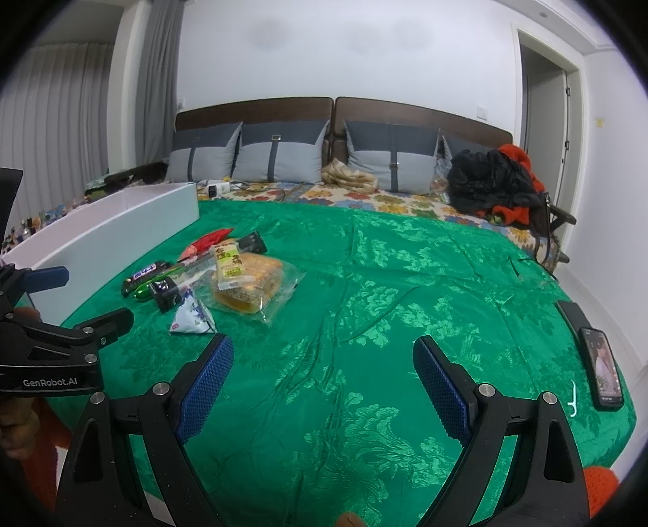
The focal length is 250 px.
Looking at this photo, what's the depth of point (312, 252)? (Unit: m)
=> 0.461 m
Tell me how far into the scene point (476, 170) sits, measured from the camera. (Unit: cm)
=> 103.2 cm
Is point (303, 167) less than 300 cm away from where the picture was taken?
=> Yes
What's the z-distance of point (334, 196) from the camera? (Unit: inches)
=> 45.8 in
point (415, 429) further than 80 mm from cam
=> Yes
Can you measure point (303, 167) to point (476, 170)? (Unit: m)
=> 0.970 m
